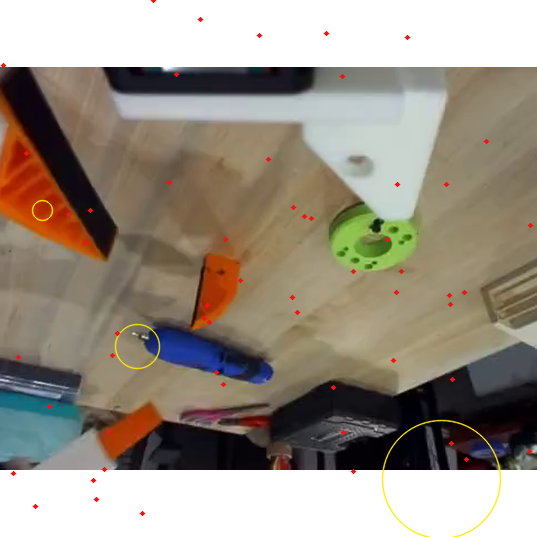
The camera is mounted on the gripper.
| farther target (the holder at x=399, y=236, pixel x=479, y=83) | The holder at x=399, y=236 |
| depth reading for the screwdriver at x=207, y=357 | 0.597 metres |
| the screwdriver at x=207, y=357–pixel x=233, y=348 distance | 0.059 metres |
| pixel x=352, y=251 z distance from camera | 0.414 metres |
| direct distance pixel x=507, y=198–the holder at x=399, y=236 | 0.108 metres |
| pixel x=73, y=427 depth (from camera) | 0.743 metres |
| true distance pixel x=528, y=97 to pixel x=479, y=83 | 0.043 metres |
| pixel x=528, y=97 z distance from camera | 0.292 metres |
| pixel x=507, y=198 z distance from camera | 0.373 metres |
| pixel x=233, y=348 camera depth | 0.646 metres |
